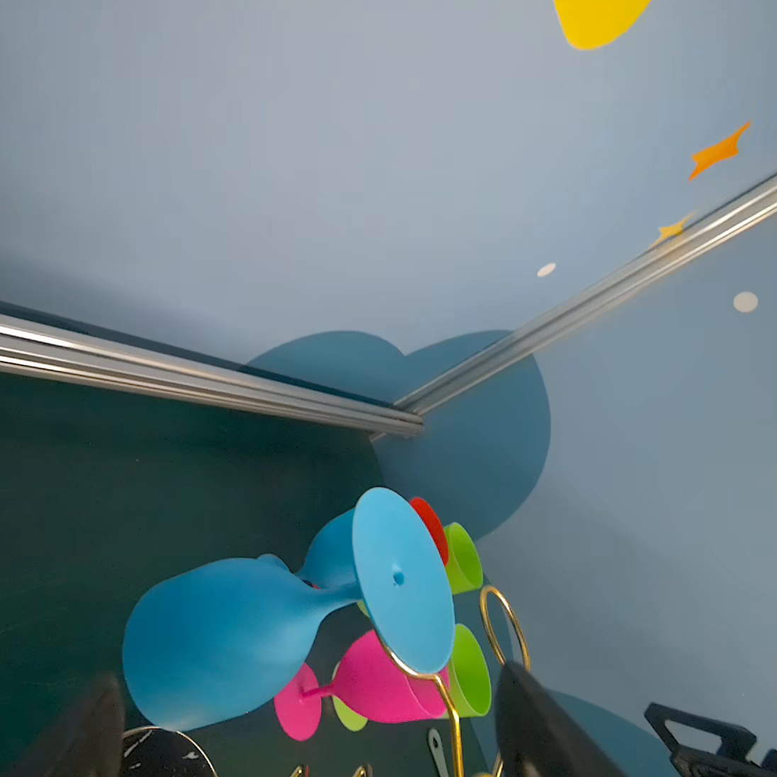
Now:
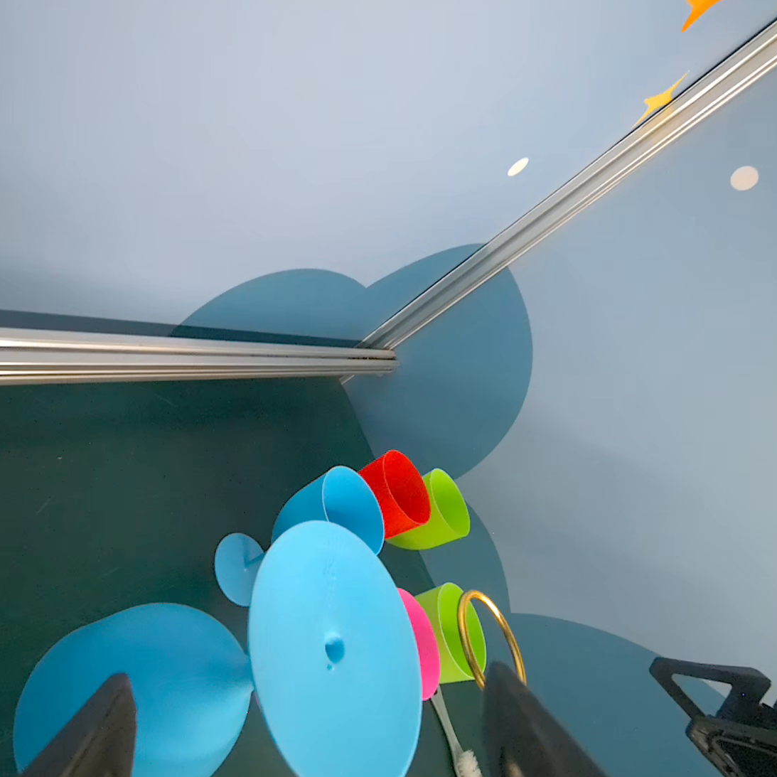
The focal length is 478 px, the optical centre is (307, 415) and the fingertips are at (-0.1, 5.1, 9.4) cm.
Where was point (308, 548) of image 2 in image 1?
[382, 508]
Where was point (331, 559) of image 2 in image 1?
[397, 519]
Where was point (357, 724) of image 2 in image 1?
[408, 620]
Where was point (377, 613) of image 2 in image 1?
[426, 560]
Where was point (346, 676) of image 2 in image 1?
[406, 593]
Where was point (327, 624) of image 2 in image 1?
[393, 560]
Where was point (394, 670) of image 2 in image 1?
[433, 600]
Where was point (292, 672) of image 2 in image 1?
[372, 583]
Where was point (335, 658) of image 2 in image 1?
[399, 582]
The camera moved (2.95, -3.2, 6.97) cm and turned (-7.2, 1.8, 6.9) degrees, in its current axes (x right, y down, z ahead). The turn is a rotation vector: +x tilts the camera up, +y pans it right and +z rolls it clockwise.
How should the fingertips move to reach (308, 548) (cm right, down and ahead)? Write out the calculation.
Same point in image 1: (382, 508)
Lens distortion: small
Without the rotation = (382, 508) rotated by (7.2, -1.8, -6.9) degrees = (373, 438)
Disparity in y = 438 - 548 = -110 px
Pixels from centre = 438 - 415 = 23 px
Depth = (focal length * move down - pixels from centre * move ahead) / disparity = (478 * (-3.2) - 23 * 6.97) / (-110) = (-1529.6 - 160.31) / (-110) = -1689.91 / (-110) = 15.4 cm
Right of the camera: about 0.0 cm
Down from the camera: about 4.0 cm
From the fingertips = (right, down, depth) - fingertips = (0.0, 4.0, 15.4) - (-0.1, 5.1, 9.4) = (0.1, -1.1, 6.0) cm
Between the fingers? no
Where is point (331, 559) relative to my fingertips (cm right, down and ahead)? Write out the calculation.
Same point in image 1: (397, 519)
Lens distortion: small
Without the rotation = (397, 519) rotated by (7.2, -1.8, -6.9) degrees = (388, 447)
Disparity in y = 447 - 559 = -112 px
Pixels from centre = 447 - 415 = 32 px
Depth = (focal length * move down - pixels from centre * move ahead) / disparity = (478 * (-3.2) - 32 * 6.97) / (-112) = (-1529.6 - 223.04) / (-112) = -1752.64 / (-112) = 15.6 cm
Right of the camera: about 0.8 cm
Down from the camera: about 4.3 cm
From the fingertips = (right, down, depth) - fingertips = (0.8, 4.3, 15.6) - (-0.1, 5.1, 9.4) = (0.9, -0.8, 6.2) cm
Between the fingers? no
